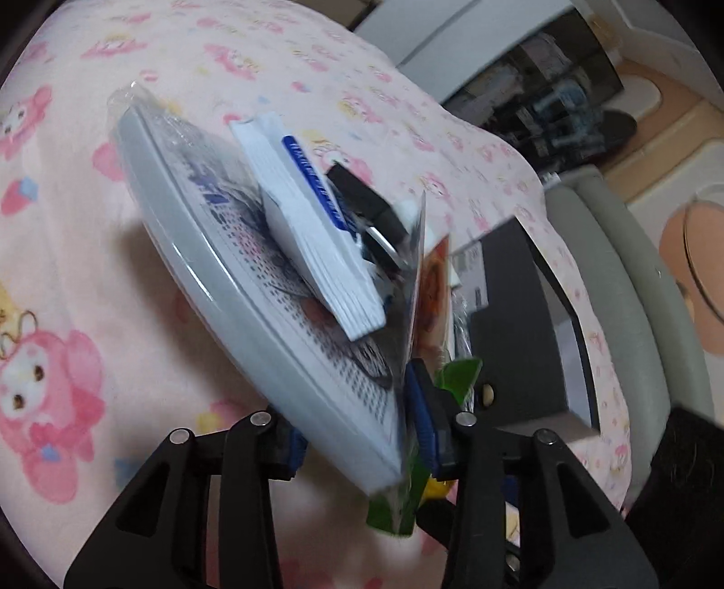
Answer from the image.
[request] i need the depth for point (468,120)
Report lengths in metres. Digits only.
[reply] 1.56
[request] How far away from the viewer does point (140,222) sit? Report lengths in metres. Digits only.
[reply] 0.12
[request] Determine whether point (212,257) is located at a distance greater than 0.1 m from the camera. (Y/N)
[reply] N
[request] Distance of point (329,497) from camera < 0.08 m? (Y/N)
[reply] N
